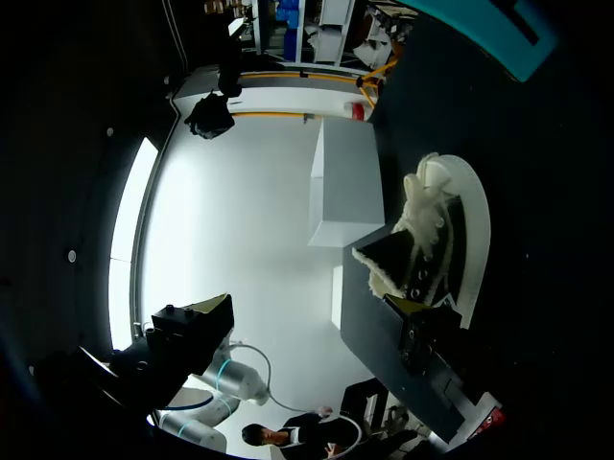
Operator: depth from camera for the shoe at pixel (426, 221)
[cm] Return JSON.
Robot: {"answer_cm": 17.0}
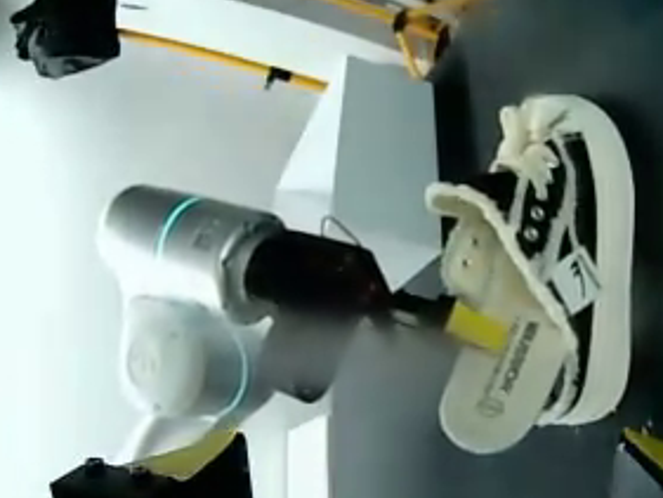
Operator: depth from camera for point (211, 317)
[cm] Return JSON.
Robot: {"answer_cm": 42.7}
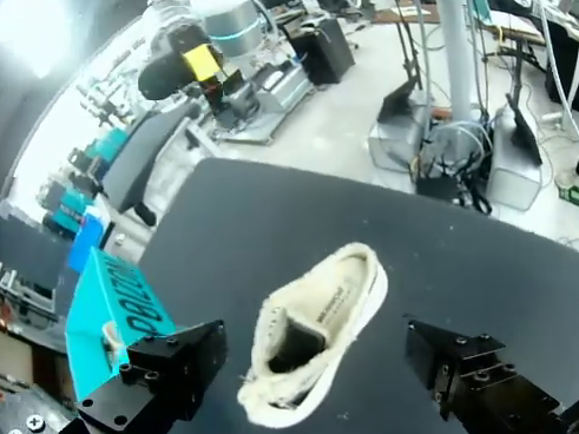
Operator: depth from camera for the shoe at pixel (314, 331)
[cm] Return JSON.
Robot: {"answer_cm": 22.4}
